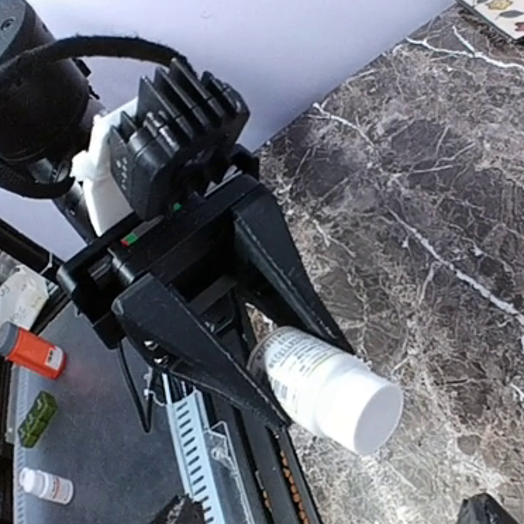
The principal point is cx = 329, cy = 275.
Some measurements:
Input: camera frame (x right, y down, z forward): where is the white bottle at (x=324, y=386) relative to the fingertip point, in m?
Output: (-0.002, -0.013, 0.073)
